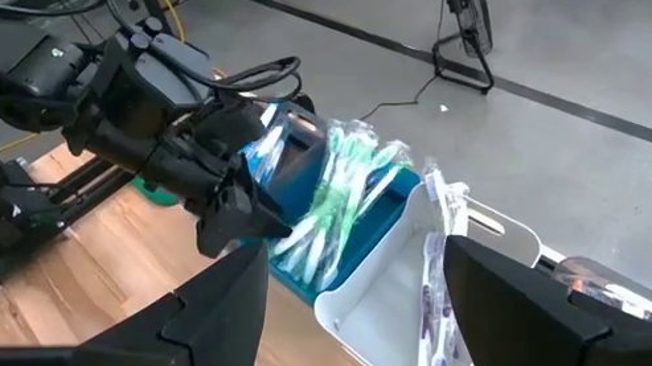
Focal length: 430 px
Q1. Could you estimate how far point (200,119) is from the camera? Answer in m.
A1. about 0.35 m

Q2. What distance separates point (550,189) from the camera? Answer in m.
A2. about 1.55 m

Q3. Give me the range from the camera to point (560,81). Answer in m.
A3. about 1.93 m

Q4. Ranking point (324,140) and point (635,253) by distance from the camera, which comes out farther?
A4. point (635,253)

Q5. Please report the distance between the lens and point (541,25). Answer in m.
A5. about 2.22 m

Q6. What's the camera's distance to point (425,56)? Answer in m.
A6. about 2.20 m

